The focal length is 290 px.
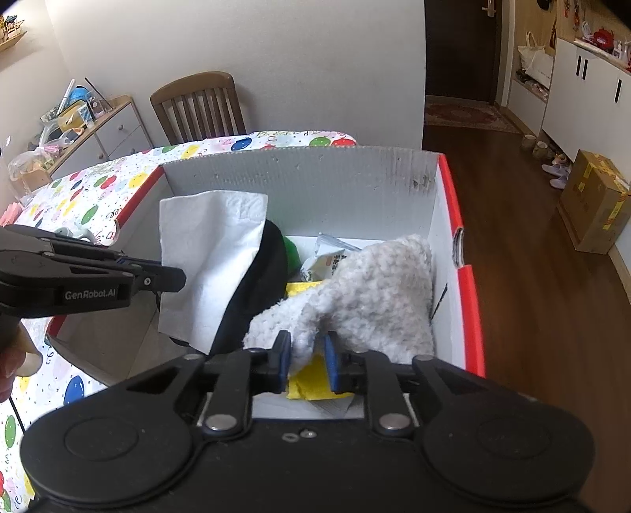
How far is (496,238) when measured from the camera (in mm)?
1190

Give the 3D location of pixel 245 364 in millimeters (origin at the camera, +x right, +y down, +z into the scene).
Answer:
(-20, 29, 86)

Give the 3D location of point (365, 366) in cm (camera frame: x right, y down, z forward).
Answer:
(1.8, 3.1, 9.0)

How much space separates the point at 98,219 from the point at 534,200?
6.365 feet

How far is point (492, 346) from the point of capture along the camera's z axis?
899 millimetres

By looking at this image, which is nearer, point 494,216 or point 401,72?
point 401,72

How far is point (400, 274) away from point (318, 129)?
3.800 ft

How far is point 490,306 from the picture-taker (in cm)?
99.7

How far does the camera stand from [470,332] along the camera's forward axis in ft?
0.399

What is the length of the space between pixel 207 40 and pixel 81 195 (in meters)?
0.811

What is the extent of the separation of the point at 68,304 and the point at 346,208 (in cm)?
23.7

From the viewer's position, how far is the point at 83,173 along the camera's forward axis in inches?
23.63

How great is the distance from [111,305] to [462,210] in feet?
5.027

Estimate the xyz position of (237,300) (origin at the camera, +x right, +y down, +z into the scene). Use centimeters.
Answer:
(-5.1, 2.2, 20.2)

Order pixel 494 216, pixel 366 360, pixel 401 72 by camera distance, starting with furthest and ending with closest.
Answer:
pixel 494 216, pixel 401 72, pixel 366 360

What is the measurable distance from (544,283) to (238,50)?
1.612m

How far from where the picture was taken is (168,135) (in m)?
1.162

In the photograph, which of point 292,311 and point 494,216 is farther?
point 494,216

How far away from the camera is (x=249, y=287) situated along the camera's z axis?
0.209 m

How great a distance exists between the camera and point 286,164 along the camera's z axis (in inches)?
9.79

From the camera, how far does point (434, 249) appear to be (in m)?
0.232

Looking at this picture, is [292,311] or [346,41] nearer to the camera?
[292,311]

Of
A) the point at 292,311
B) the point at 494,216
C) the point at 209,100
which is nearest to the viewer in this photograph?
the point at 292,311
